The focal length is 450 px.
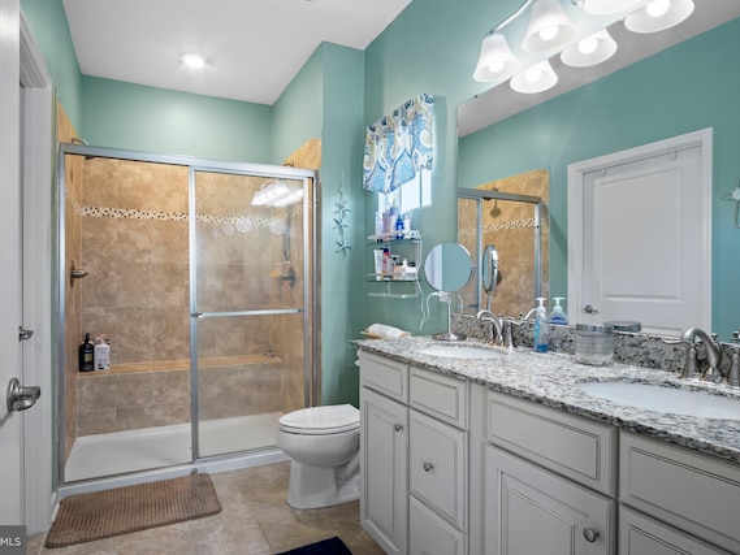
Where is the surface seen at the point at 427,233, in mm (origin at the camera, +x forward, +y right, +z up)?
(2473, 310, 241)

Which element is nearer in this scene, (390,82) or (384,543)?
(384,543)

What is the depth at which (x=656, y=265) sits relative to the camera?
1.43m

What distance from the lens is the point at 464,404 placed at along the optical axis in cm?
142

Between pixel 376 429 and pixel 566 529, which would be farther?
pixel 376 429

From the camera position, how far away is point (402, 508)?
1724mm

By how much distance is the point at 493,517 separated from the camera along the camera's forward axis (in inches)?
51.3

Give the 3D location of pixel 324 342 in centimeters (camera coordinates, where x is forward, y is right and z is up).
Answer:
(301, -31, -44)

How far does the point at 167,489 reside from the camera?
250 centimetres

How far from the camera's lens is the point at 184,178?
12.3ft

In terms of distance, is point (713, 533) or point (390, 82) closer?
point (713, 533)

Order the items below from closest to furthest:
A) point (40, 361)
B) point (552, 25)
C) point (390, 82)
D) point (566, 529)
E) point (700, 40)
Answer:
point (566, 529) → point (700, 40) → point (552, 25) → point (40, 361) → point (390, 82)

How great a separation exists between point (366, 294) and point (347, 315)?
19cm

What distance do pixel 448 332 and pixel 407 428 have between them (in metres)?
0.74

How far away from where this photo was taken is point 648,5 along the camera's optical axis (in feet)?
4.75

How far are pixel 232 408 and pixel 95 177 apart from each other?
2.09 metres

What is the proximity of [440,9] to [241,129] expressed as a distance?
2.16m

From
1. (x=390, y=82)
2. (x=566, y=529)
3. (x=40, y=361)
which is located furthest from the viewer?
(x=390, y=82)

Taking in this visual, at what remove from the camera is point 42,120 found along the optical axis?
2072 mm

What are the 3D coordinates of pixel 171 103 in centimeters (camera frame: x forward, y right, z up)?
(363, -163, 143)

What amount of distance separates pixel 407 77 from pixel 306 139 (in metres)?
0.94

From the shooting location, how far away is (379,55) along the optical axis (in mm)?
2923

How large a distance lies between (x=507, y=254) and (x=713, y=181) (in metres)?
0.80
